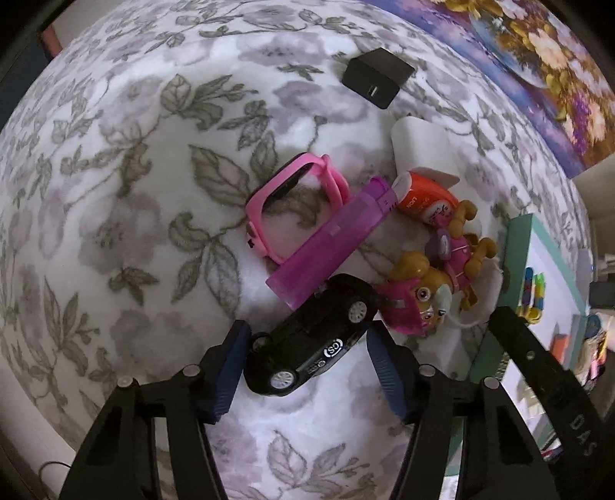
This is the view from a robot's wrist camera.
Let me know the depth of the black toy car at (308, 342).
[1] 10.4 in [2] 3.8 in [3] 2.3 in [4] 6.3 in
[2] 3.8 in
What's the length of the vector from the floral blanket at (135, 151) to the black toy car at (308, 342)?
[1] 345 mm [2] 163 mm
[2] 163 mm
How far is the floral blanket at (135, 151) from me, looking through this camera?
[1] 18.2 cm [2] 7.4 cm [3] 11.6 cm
[3] 11.6 cm
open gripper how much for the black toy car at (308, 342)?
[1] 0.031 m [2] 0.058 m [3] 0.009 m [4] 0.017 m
[1] 0.031 m
